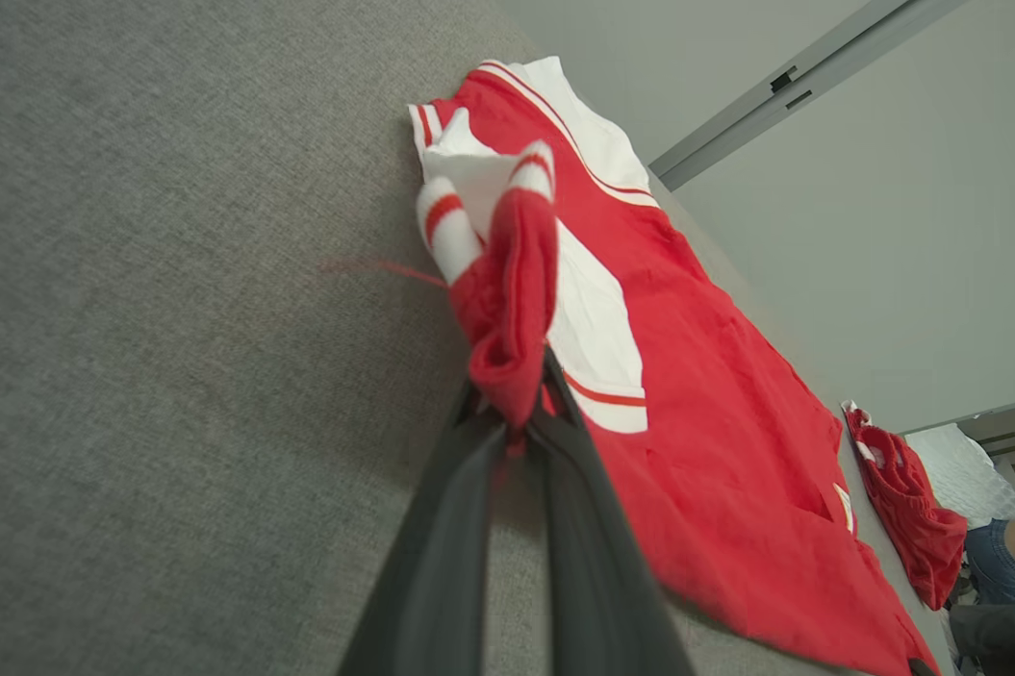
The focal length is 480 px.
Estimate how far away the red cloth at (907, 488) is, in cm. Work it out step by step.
Physical size ≈ 15.3 cm
Endpoints: (877, 427), (954, 584)
Size in the image = sqrt((954 - 877)^2 + (584 - 427)^2) = 175 px
Depth = focal length * physical size / size in the image = 480 * 15.3 / 175 = 42.0 cm
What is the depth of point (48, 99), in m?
0.111
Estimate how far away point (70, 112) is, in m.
0.113
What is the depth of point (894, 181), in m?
0.669
